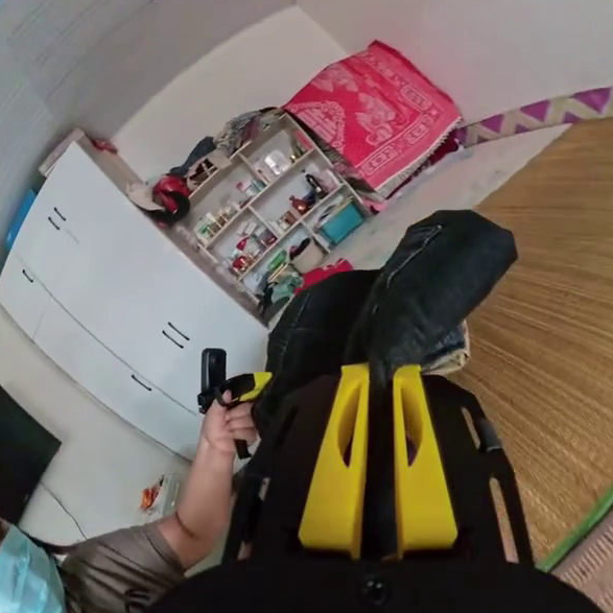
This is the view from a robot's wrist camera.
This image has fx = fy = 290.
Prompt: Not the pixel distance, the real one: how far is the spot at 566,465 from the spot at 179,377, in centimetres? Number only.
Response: 278.0

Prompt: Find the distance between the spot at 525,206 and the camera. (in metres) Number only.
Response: 0.903

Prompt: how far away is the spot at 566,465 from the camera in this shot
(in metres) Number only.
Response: 0.275

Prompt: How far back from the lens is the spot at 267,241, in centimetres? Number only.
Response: 316.8

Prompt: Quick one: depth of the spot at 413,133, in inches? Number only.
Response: 96.2

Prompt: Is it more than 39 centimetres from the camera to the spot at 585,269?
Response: Yep.

